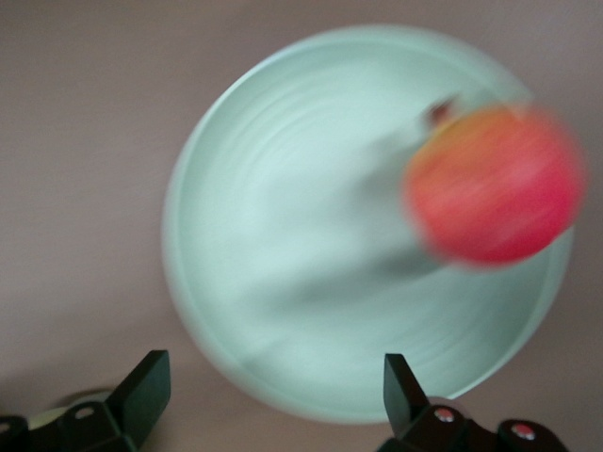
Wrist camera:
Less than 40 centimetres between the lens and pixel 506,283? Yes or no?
Yes.

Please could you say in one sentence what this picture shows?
The picture shows a blurry, round red object like a fruit over a pale green plate, with black gripper fingers at the bottom.

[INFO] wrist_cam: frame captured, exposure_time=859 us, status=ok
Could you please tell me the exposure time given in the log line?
859 us

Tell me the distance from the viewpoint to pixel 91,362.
25.6 centimetres.

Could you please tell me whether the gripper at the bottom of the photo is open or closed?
The gripper is open, with its two black fingers apart.

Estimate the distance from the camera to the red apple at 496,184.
15.3 centimetres.

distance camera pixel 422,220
17.2 centimetres.

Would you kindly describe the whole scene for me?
A round, pale green plate sits on a plain brownish-grey surface, with a blurry red and orange fruit-like object over its right side. Two black gripper fingers reach in from the bottom edge, and soft shadows fall across the plate.

